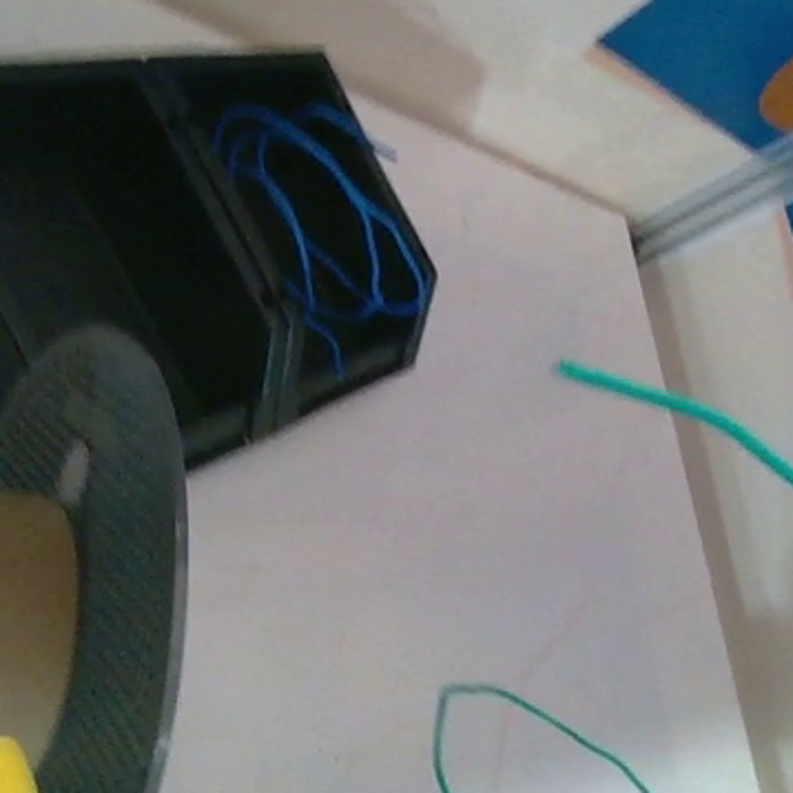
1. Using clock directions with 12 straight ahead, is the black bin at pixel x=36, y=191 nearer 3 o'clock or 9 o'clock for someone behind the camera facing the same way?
9 o'clock
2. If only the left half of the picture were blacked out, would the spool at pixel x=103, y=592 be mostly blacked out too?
yes
